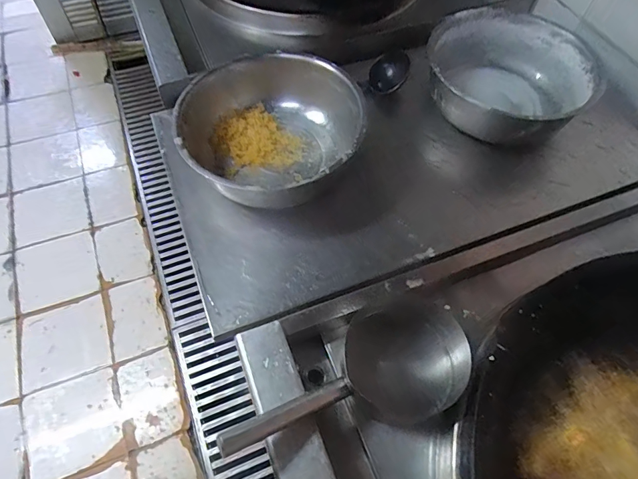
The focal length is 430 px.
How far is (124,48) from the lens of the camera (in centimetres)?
212.5

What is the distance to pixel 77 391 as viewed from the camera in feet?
4.794

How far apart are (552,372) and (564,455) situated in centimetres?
13.0

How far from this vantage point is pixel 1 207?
1.765m

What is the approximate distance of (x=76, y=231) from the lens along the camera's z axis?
5.636 feet

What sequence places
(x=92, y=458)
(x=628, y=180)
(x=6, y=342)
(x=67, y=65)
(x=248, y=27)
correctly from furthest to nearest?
(x=67, y=65)
(x=6, y=342)
(x=92, y=458)
(x=248, y=27)
(x=628, y=180)

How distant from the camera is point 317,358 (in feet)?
2.557

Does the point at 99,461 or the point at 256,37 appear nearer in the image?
the point at 256,37

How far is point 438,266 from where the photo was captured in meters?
0.789

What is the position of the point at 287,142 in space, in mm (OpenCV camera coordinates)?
(-73, -230, 1012)

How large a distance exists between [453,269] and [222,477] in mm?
1072

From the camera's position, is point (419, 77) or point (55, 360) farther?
point (55, 360)

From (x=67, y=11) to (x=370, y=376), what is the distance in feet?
7.196

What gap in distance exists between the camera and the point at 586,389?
75.7 cm

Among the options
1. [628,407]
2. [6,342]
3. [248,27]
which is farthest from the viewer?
[6,342]

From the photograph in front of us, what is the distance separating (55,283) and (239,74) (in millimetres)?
1187

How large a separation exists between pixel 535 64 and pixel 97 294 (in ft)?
5.316

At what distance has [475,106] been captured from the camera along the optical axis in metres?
0.931

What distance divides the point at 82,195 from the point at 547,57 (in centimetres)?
179.5

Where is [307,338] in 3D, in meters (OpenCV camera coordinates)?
(-0.021, 0.177, 0.763)

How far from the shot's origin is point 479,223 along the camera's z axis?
890 mm

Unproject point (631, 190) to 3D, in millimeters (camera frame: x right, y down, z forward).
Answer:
(680, -105, 932)
